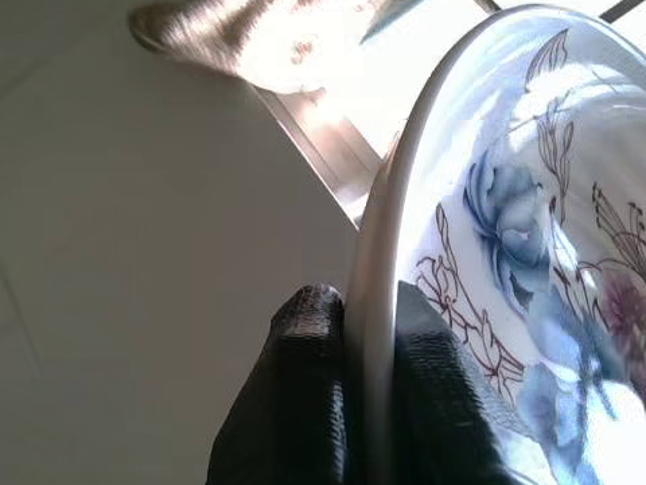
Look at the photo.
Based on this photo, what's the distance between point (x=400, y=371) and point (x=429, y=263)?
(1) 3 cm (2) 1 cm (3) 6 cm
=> 3
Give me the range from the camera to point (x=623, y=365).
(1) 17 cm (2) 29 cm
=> 1
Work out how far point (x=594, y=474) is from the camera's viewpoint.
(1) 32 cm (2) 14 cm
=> 2
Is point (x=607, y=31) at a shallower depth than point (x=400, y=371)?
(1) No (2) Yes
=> 1
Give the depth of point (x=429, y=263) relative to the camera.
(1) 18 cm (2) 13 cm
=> 2
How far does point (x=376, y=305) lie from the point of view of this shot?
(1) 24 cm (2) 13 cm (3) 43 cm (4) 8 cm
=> 4
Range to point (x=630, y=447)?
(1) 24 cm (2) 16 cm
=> 2
